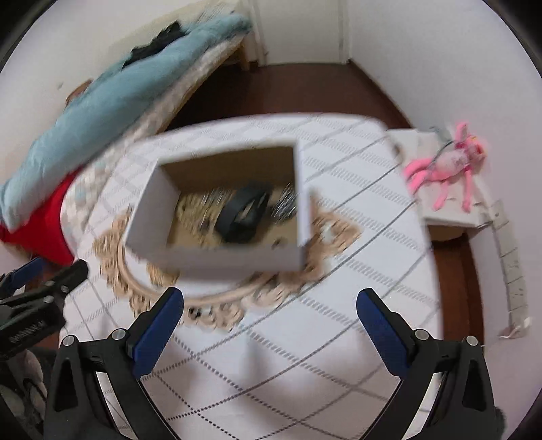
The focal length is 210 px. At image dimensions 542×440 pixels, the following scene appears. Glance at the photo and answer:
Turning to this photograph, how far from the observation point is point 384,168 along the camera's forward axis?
264 millimetres

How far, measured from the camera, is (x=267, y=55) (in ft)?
5.19

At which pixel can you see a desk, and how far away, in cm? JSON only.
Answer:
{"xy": [339, 338], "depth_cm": 17.3}

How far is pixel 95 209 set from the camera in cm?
31.4

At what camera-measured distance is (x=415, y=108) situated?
75.7 cm

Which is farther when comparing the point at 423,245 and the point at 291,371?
the point at 423,245

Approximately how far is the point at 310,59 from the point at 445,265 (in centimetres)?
216.3

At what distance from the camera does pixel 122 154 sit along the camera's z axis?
1.332 feet

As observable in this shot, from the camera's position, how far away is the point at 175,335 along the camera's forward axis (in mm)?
191

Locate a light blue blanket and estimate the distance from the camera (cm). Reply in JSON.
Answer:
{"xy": [119, 98], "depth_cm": 35.8}

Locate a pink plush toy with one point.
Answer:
(447, 166)

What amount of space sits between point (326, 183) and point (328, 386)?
0.781 ft

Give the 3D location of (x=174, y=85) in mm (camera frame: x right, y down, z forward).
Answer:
(-350, -532, 574)

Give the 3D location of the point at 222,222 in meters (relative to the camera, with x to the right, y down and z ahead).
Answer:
(-0.045, -0.008, 0.200)

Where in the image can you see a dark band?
(242,213)

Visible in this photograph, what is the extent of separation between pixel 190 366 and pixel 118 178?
0.38 m

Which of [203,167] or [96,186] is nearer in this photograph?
[203,167]

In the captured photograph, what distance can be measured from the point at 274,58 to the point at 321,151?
2.10 m

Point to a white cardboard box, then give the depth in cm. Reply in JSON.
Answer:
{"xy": [220, 261], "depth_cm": 18.5}

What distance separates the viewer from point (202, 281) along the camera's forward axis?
0.22 meters

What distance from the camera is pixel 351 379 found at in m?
0.15
